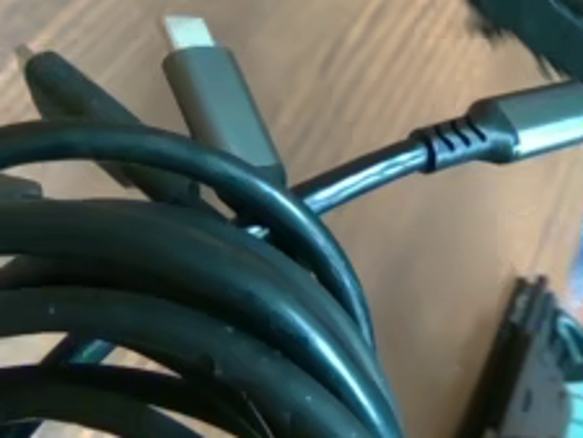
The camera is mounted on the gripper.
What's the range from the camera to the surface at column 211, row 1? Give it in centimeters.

~33.9 centimeters

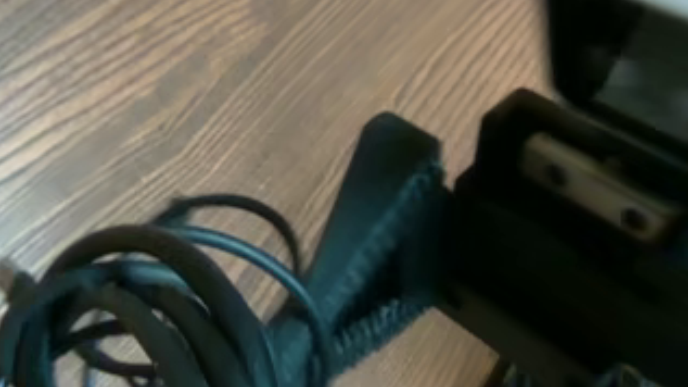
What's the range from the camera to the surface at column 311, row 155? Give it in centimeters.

~47.2 centimeters

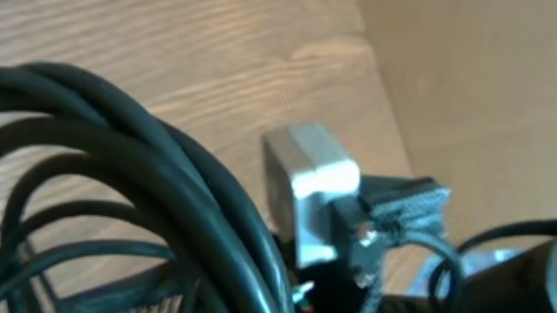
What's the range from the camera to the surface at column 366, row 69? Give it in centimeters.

~87.0 centimeters

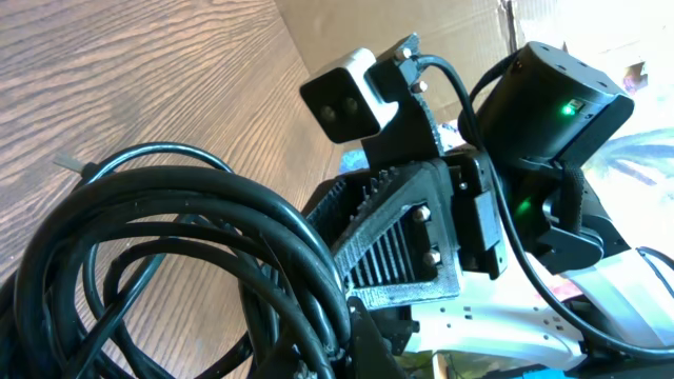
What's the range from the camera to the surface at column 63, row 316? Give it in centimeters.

~8.0 centimeters

